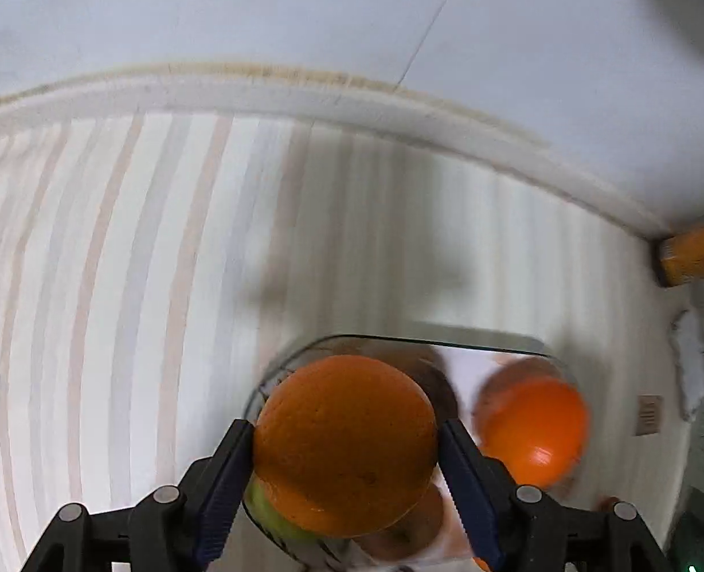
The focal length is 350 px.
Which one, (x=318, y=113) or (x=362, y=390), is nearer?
(x=362, y=390)

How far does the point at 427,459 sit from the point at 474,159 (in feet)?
0.912

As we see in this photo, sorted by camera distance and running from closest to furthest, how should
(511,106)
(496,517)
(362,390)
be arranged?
(496,517) → (362,390) → (511,106)

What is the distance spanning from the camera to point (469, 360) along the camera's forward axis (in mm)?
237

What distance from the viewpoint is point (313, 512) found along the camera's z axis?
0.090 meters

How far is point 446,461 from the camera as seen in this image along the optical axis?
0.098m

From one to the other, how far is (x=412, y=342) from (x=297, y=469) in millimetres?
146

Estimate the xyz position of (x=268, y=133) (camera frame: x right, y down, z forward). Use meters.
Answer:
(-0.066, -0.125, 0.260)

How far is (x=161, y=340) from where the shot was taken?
212 mm

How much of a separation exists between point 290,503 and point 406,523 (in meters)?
0.099

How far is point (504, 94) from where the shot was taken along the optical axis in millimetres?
229

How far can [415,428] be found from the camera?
100 mm

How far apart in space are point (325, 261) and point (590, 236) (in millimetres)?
294

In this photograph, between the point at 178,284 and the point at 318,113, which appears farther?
the point at 318,113

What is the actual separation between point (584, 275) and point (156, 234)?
1.280ft

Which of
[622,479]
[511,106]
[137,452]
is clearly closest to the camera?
[137,452]

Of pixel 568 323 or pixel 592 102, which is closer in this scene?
pixel 592 102

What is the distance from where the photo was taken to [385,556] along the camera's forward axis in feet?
0.522

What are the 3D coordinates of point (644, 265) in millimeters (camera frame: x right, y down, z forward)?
(386, -44, 348)

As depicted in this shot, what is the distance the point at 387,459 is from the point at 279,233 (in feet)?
0.612

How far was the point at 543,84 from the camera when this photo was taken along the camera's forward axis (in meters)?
0.205

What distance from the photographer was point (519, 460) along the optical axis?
7.09 inches

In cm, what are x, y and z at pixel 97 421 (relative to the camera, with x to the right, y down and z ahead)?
(-18.1, 8.9, 18.7)
